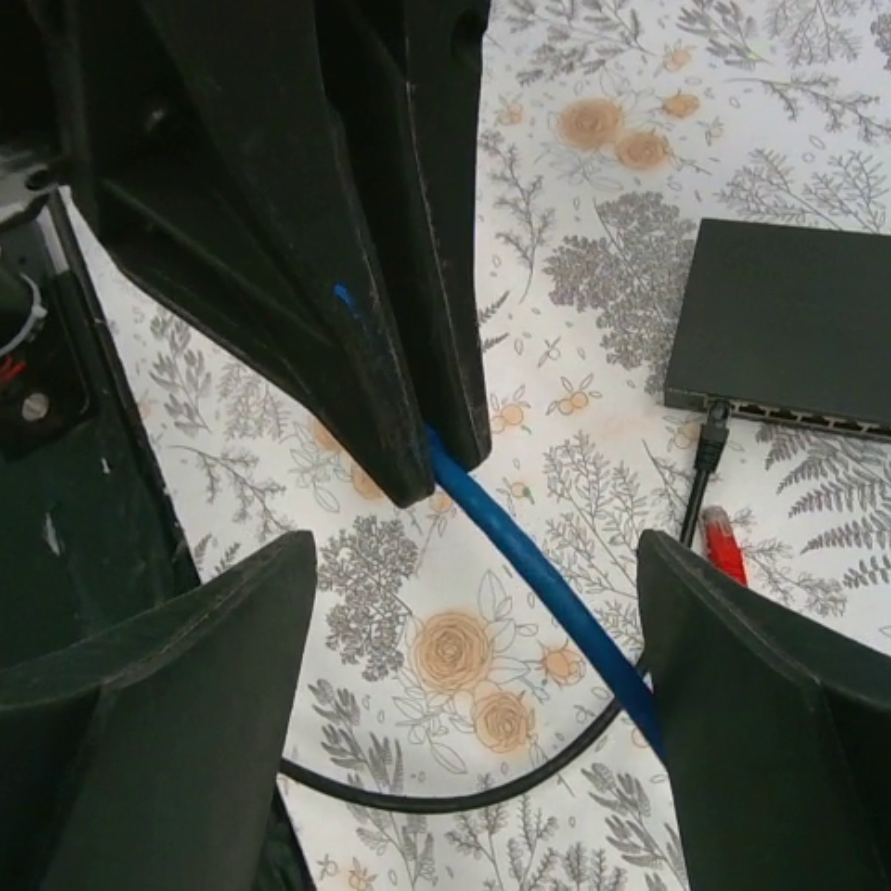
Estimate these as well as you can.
- If the photo were flipped upside down, which of the switch at 862,335 or the loose red plug at 726,542 would end up nearer the top edge?
- the loose red plug
- After a horizontal flip of the picture, would the switch at 862,335 sit further to the right or left than the loose red plug at 726,542?
- left
- Trimming the image upward from its lower edge, which of the switch at 862,335 or the loose red plug at 726,542 is the first to be trimmed off?
- the loose red plug
- If the loose red plug at 726,542 and the switch at 862,335 swapped places, which one would move rightward in the picture, the loose red plug at 726,542 or the switch at 862,335?
- the loose red plug
